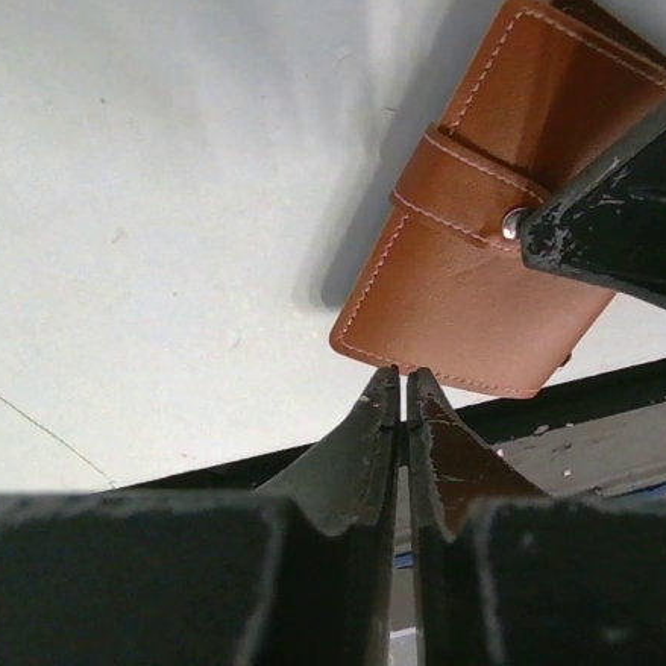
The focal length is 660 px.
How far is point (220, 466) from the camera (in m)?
0.218
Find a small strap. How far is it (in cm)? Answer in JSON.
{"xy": [455, 187], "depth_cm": 15.6}
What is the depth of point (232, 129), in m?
0.151
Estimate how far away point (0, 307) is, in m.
0.163
